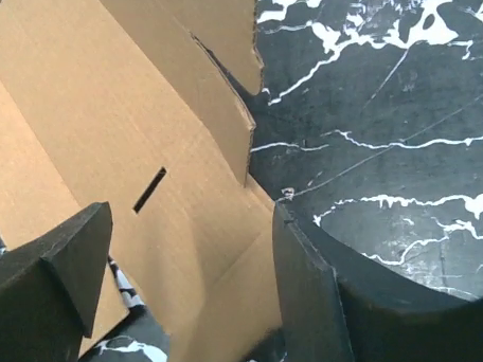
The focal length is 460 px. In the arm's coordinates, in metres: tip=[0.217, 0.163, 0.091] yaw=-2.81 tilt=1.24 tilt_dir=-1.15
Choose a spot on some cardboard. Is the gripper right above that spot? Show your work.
Cardboard: at (88, 105)
Going straight down, the gripper lands at: (228, 244)
Offset right in the picture ~ -0.076 m
Offset up in the picture ~ 0.079 m
Picture right, in the arm's axes = (cos(yaw), sin(yaw)) = (cos(-2.81), sin(-2.81)) = (-0.946, -0.326)
Picture up, in the arm's axes = (-sin(yaw), cos(yaw)) = (0.326, -0.946)
Move = offset right * picture right + offset up * picture up = -0.076 * (-0.946, -0.326) + 0.079 * (0.326, -0.946) = (0.098, -0.050) m
Goal = tip + move = (0.217, 0.163) + (0.098, -0.050) = (0.315, 0.113) m
Distance to move = sqrt(0.098**2 + (-0.050)**2) = 0.110 m
Lined up (within 0.02 m)? 0.110 >= 0.02, so no
